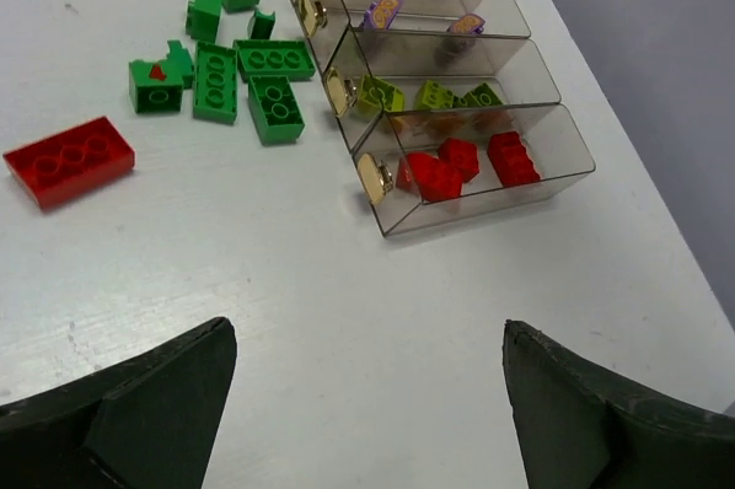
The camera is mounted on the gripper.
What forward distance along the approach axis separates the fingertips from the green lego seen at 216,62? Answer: 29.2 centimetres.
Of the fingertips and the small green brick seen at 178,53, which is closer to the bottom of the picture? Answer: The fingertips.
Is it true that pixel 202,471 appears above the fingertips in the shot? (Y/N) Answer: N.
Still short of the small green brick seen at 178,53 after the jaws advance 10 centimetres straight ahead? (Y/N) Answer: Y.
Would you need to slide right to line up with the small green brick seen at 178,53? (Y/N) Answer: N.
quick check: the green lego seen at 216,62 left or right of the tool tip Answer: Left.
